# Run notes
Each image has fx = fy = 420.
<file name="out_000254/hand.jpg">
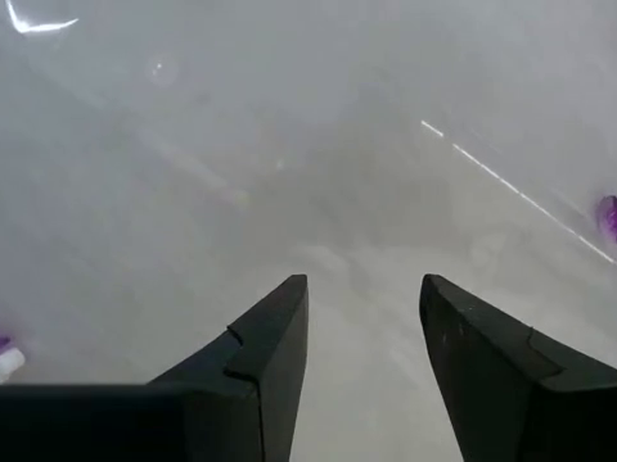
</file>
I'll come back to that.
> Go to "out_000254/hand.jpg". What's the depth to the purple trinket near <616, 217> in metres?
about 0.197 metres
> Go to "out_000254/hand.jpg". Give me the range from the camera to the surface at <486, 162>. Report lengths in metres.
about 0.198 metres
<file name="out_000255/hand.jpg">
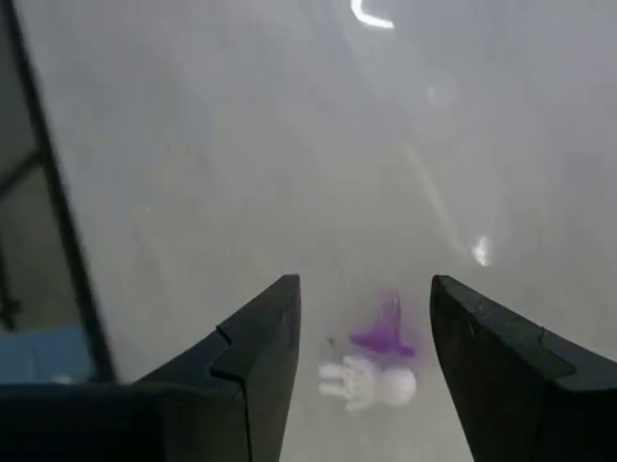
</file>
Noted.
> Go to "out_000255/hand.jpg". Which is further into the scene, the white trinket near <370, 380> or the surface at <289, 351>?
the white trinket near <370, 380>
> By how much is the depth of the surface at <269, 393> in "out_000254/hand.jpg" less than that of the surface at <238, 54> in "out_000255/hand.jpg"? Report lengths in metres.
0.131 metres
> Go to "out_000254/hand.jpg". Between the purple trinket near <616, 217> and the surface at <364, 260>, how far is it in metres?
about 0.126 metres
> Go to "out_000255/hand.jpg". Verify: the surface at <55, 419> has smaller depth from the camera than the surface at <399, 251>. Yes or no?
yes
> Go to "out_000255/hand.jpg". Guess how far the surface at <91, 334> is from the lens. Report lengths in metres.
about 0.234 metres
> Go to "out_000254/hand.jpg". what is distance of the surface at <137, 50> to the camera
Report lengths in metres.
about 0.203 metres
